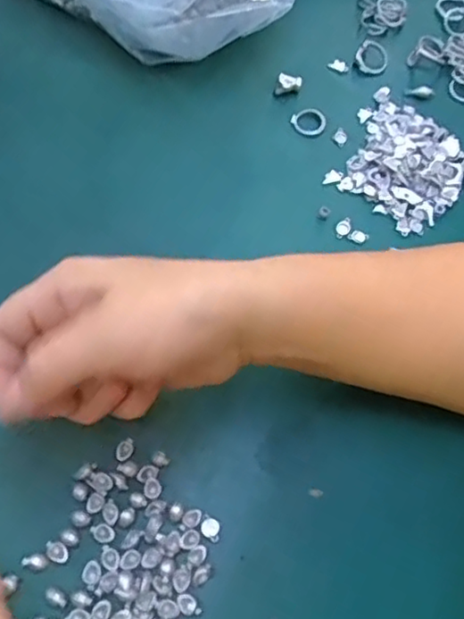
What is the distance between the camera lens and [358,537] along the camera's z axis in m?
0.301

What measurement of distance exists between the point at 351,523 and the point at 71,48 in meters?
0.343

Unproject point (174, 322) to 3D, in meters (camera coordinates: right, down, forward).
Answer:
(-0.022, 0.005, 0.240)

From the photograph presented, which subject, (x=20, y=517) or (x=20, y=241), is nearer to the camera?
(x=20, y=517)

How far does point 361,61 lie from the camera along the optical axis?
1.375 feet

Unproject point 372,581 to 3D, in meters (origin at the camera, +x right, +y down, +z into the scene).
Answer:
(0.065, 0.125, 0.294)

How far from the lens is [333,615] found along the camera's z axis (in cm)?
28.7

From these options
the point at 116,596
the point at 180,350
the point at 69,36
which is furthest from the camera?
the point at 69,36

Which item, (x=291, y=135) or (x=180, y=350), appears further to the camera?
(x=291, y=135)

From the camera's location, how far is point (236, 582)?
291mm

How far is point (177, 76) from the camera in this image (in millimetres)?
412

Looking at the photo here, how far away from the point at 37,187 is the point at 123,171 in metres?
0.052

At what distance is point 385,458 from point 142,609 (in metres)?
0.131

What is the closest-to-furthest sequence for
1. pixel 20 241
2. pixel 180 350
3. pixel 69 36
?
pixel 180 350 → pixel 20 241 → pixel 69 36

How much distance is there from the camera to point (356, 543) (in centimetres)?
30.0

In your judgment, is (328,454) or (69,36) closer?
(328,454)

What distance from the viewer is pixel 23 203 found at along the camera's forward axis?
14.95 inches

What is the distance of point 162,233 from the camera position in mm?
379

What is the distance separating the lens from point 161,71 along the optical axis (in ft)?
1.348

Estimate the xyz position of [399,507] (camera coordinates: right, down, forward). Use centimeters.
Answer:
(8.1, 9.6, 30.7)

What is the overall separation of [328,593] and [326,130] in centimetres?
26.8

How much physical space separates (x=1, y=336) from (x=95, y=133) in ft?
0.551
